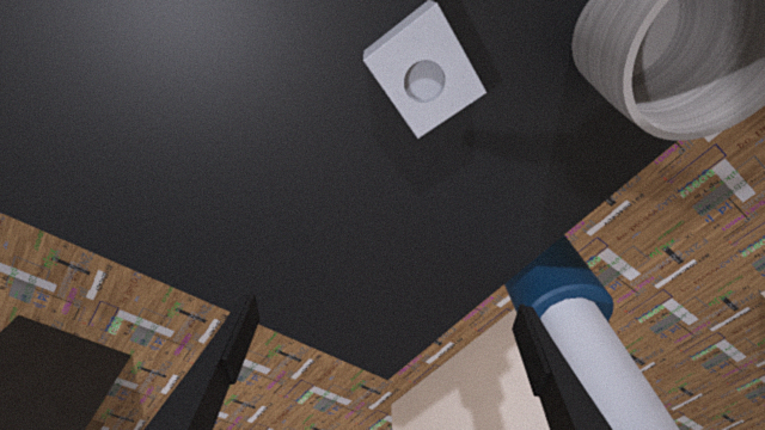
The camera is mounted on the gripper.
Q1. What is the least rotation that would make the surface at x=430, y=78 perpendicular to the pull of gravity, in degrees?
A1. 0

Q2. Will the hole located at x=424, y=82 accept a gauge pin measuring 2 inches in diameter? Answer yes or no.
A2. No

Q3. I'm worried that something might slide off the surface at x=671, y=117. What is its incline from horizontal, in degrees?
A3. 84

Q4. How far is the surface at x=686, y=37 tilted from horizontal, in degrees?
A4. 81

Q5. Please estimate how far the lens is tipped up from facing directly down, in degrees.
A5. 33

